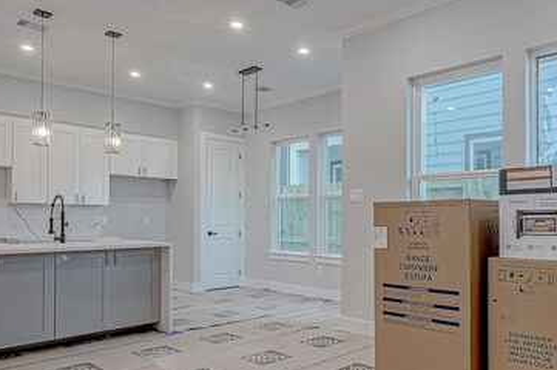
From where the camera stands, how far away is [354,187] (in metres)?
4.60

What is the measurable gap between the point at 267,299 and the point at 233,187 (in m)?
2.31

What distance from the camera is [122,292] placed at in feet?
15.6

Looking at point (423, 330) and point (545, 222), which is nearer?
point (545, 222)

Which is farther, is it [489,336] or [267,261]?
[267,261]

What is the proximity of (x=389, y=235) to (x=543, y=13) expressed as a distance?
2.07 meters

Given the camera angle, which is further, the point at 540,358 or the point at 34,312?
the point at 34,312

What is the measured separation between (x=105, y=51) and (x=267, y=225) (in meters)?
3.38

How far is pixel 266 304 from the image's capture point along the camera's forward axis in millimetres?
6241

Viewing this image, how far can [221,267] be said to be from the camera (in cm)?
789

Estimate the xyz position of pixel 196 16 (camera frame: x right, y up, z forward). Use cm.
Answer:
(-74, 161, 476)

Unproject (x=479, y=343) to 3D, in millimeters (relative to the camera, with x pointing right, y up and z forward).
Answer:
(1212, -961, 2572)

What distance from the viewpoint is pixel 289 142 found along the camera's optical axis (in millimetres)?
7635

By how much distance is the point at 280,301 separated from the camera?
6.46m

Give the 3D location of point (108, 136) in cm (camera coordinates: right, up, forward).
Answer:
(-166, 47, 510)

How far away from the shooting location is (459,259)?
2611 millimetres

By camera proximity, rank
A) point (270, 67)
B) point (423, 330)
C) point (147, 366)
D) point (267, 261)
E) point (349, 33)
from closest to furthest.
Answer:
point (423, 330) → point (147, 366) → point (349, 33) → point (270, 67) → point (267, 261)

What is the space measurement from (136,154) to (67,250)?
3.48 m

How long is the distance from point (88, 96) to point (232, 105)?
206 centimetres

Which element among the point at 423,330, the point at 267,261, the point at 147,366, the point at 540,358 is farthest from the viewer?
the point at 267,261

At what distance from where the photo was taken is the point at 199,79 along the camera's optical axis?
679 centimetres

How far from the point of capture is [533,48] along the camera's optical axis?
10.9 feet

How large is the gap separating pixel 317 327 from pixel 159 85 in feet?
14.2
